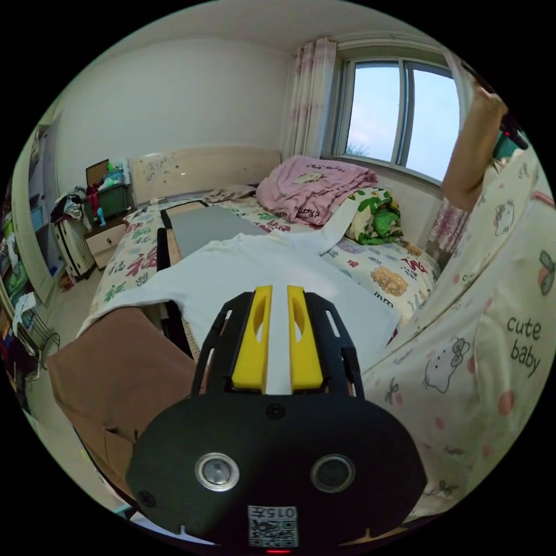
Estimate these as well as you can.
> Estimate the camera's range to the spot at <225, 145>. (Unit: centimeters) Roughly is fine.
The depth is 199 cm.
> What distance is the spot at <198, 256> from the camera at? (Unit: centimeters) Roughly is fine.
Roughly 77 cm from the viewpoint.
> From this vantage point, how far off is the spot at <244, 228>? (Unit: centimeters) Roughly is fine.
About 112 cm.
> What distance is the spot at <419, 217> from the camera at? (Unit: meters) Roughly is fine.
1.26 m.
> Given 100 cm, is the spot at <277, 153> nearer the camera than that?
No.
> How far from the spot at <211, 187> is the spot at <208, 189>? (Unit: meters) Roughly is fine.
Around 0.06 m.
